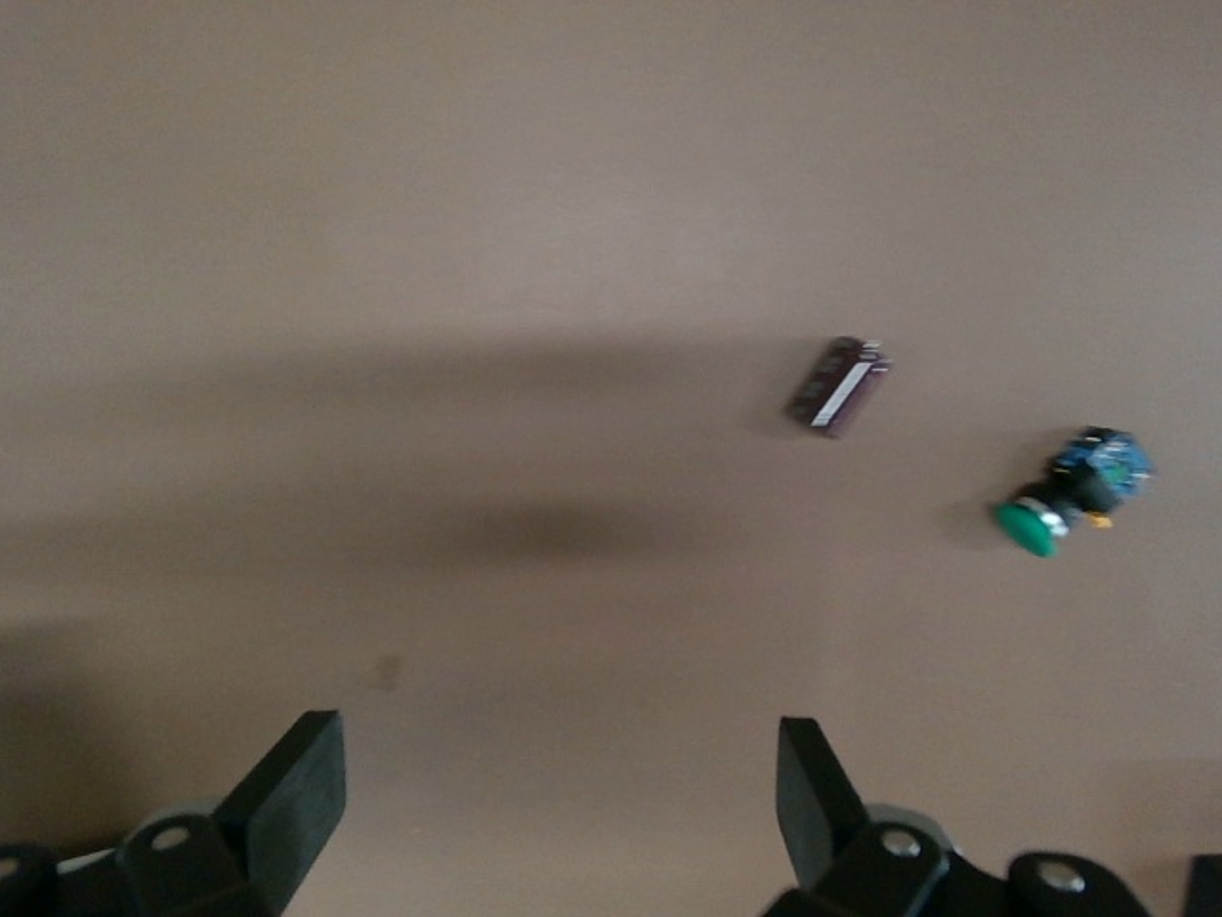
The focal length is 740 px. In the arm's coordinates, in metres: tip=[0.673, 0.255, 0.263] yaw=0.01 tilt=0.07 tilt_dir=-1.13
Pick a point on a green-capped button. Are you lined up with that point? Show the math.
Green-capped button: at (1070, 495)
Spot straight below the gripper: (578, 482)
Error right in the image ≈ 0.280 m
Error up in the image ≈ -0.011 m
Image right, in the arm's axes = (cos(yaw), sin(yaw)) = (cos(0.01), sin(0.01)) = (1.000, 0.010)
Image up, in the arm's axes = (-sin(yaw), cos(yaw)) = (-0.010, 1.000)
Move = error right × image right + error up × image up = 0.280 × (1.000, 0.010) + (-0.011) × (-0.010, 1.000) = (0.280, -0.008) m
New position = tip + move = (0.673, 0.255) + (0.280, -0.008) = (0.953, 0.247) m
Distance to move = √(0.280² + (-0.008)²) = 0.280 m
Lined up (within 0.02 m)? 0.280 ≥ 0.02, so no
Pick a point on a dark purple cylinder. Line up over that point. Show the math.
Dark purple cylinder: at (835, 386)
Spot straight below the gripper: (578, 482)
Error right in the image ≈ 0.141 m
Error up in the image ≈ 0.054 m
Image right, in the arm's axes = (cos(yaw), sin(yaw)) = (cos(0.01), sin(0.01)) = (1.000, 0.010)
Image up, in the arm's axes = (-sin(yaw), cos(yaw)) = (-0.010, 1.000)
Move = error right × image right + error up × image up = 0.141 × (1.000, 0.010) + 0.054 × (-0.010, 1.000) = (0.140, 0.055) m
New position = tip + move = (0.673, 0.255) + (0.140, 0.055) = (0.813, 0.310) m
Distance to move = √(0.140² + 0.055²) = 0.150 m
Lined up to begin with (within 0.02 m)? 0.150 ≥ 0.02, so no
